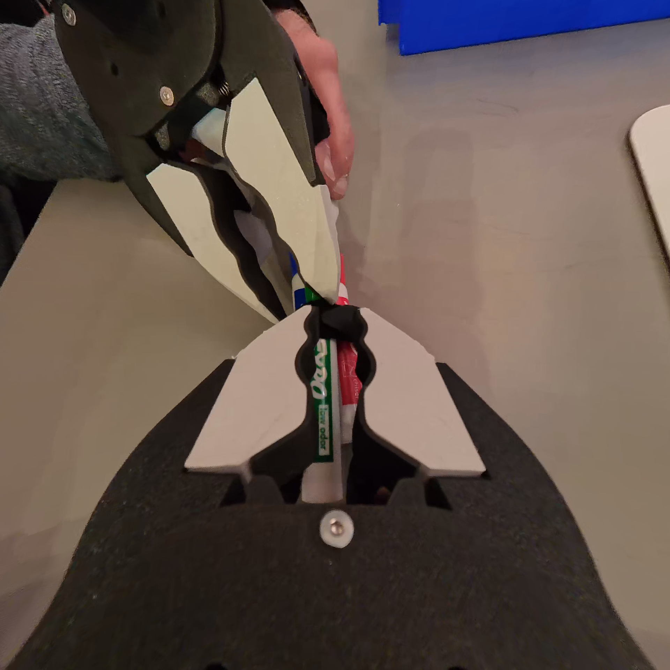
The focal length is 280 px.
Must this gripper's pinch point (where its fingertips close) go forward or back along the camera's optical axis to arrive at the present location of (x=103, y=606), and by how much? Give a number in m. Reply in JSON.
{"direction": "back", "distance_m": 0.103}

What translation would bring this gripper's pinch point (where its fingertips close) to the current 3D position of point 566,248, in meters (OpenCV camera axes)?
(0.143, -0.043, 0.032)

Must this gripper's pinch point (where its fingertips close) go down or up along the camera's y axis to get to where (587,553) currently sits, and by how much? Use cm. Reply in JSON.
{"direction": "down", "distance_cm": 5.0}

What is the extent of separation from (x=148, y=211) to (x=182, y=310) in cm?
8.4

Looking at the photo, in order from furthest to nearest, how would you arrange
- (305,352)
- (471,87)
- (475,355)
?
(471,87)
(475,355)
(305,352)

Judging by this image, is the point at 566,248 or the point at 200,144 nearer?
the point at 200,144

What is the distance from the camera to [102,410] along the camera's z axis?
0.630 ft

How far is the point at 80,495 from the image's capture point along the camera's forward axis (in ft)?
0.571

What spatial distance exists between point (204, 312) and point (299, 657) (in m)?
0.201

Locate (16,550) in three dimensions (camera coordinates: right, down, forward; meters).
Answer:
(-0.191, 0.129, 0.169)

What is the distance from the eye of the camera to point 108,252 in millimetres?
243

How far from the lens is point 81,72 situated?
0.374ft

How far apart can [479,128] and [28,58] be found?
341 mm

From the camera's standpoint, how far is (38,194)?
0.334 metres

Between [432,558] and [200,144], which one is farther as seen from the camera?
[200,144]

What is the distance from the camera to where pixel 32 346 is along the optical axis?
0.222 metres

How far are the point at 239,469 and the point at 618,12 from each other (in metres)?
0.410

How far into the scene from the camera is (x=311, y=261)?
0.426ft

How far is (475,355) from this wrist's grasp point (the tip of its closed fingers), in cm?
8.6

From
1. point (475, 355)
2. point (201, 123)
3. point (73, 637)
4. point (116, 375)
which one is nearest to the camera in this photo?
point (73, 637)

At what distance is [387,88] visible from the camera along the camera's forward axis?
0.254 meters

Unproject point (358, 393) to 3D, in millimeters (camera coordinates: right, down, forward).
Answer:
(13, 31, 148)

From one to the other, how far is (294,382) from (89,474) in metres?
0.187

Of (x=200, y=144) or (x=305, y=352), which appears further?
(x=200, y=144)

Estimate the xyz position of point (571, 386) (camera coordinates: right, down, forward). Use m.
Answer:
(0.125, 0.027, 0.148)

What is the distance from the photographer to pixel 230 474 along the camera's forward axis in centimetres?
6.1

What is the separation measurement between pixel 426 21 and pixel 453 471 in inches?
13.80
